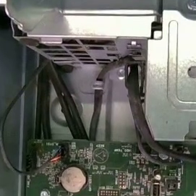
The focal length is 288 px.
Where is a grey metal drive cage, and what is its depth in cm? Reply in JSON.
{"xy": [191, 64], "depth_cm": 14.8}
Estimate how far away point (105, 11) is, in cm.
15.0
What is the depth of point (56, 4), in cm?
14.2
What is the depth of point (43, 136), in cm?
24.7
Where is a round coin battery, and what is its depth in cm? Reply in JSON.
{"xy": [73, 179], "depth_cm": 22.5}
